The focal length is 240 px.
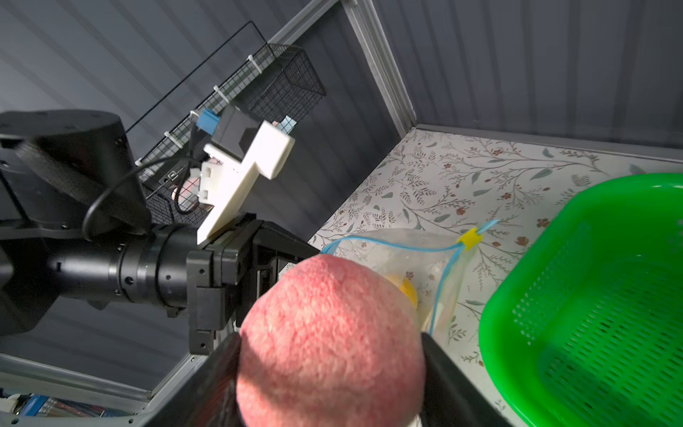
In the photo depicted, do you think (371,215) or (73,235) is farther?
(371,215)

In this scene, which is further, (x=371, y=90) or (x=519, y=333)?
(x=371, y=90)

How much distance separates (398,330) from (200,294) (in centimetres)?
11.3

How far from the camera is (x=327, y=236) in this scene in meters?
0.623

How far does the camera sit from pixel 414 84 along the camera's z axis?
61.6 centimetres

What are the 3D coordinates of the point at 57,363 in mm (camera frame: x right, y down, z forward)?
(-596, 312, 518)

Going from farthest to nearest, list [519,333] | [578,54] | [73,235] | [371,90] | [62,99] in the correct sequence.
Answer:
[371,90]
[62,99]
[578,54]
[519,333]
[73,235]

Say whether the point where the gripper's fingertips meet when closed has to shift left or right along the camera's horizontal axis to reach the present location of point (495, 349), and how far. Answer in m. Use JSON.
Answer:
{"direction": "right", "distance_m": 0.160}

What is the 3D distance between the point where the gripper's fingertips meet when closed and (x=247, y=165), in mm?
108

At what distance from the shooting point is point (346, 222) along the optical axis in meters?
0.615

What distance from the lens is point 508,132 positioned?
1.629ft

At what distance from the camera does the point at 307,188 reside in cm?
65.8

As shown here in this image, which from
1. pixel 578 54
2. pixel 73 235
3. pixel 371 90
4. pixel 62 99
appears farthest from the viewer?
pixel 371 90

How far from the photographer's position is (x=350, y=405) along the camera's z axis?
2.44 inches

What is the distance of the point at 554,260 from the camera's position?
0.257 meters

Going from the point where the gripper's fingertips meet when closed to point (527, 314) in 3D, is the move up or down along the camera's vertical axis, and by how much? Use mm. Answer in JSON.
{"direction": "down", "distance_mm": 56}

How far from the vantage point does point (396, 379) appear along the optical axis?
0.066m

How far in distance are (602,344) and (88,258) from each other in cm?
46.4

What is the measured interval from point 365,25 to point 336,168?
329 mm

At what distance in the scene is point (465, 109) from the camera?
0.545 meters

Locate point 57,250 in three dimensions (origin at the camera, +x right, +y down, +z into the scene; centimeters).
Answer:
(-16.9, 2.4, 14.7)

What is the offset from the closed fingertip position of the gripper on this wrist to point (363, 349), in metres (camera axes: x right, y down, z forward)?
(0.008, -0.014, -0.029)

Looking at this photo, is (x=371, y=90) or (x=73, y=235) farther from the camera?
(x=371, y=90)

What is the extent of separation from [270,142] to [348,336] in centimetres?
11.5

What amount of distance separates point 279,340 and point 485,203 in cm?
46.8

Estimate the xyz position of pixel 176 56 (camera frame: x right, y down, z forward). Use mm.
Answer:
(-289, -269, 447)

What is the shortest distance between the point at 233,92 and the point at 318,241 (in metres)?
0.372
